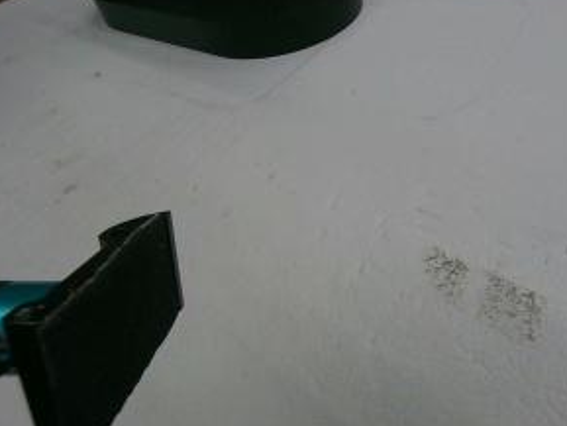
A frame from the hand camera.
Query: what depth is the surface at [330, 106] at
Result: Somewhere near 26.8 centimeters.
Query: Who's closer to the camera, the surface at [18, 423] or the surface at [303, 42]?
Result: The surface at [18, 423] is in front.
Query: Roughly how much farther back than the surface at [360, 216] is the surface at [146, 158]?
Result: 7.4 centimeters.
